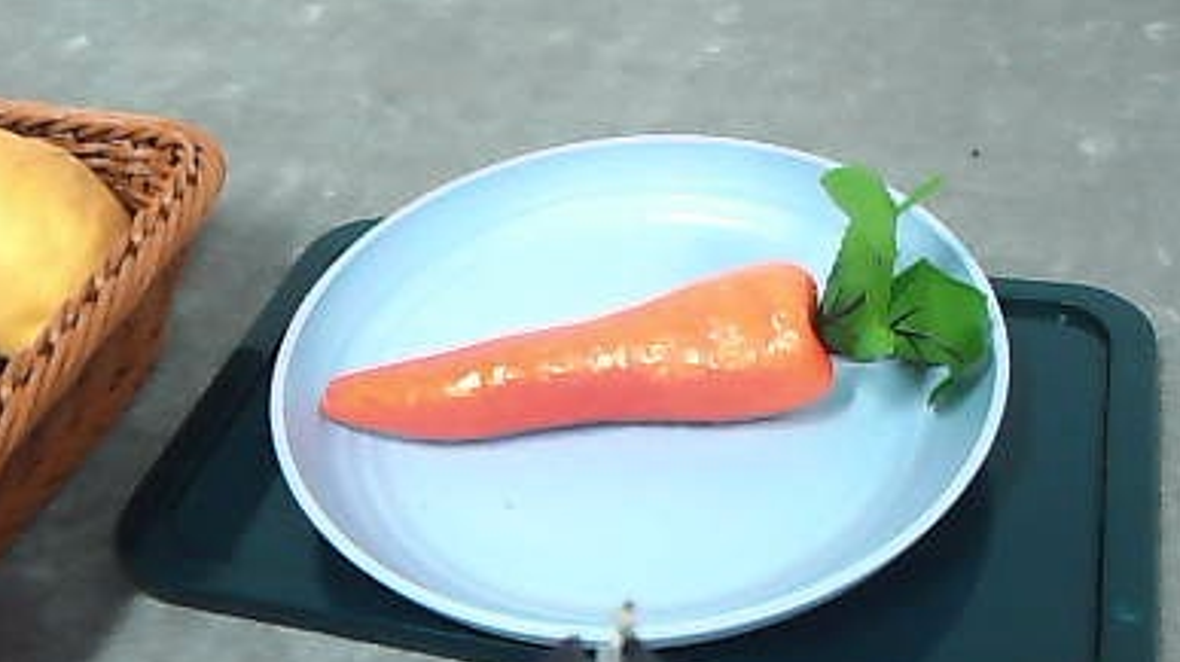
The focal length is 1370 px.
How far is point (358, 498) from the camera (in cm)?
36.3
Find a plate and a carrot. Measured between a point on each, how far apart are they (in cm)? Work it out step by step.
Plate: at (733, 526), depth ≈ 35.1 cm
Carrot: at (727, 349), depth ≈ 35.7 cm
Difference in the image plane ≈ 4.6 cm
Depth difference = 35.7 - 35.1 = 0.6 cm
Distance = √(difference in the image plane² + depth difference²) = √(4.6² + 0.6²) = 4.6 cm
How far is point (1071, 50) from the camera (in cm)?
51.6
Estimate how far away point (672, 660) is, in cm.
32.5
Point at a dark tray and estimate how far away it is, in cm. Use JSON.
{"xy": [1004, 639], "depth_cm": 32.4}
